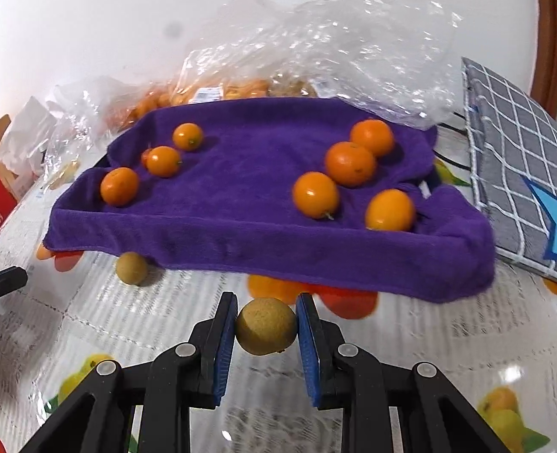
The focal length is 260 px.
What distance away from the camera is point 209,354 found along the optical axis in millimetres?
73

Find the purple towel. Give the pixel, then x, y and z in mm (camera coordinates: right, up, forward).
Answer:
(253, 207), at (-20, 15, 206)

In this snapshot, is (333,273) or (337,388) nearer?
(337,388)

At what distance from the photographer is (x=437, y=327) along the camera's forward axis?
0.427ft

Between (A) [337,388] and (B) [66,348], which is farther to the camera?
(B) [66,348]

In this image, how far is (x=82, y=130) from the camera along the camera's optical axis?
314mm

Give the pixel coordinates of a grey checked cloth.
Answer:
(526,181)

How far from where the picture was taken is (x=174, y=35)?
14.75 inches

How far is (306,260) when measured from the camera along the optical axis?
15.1 centimetres

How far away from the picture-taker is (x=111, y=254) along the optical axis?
19.0 centimetres

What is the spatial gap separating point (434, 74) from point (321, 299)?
27.5 cm

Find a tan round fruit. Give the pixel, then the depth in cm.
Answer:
(265, 327), 9.9 cm

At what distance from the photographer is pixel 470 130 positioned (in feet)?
0.753

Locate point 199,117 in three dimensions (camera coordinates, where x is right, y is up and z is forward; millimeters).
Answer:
(-100, 141, 307)

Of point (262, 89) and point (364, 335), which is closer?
point (364, 335)

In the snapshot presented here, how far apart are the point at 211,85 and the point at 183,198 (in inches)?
9.39

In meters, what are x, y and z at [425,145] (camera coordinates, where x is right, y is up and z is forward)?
(0.130, 0.072, 0.198)

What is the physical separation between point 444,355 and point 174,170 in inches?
10.50

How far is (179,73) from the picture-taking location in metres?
0.376

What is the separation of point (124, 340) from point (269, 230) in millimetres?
119
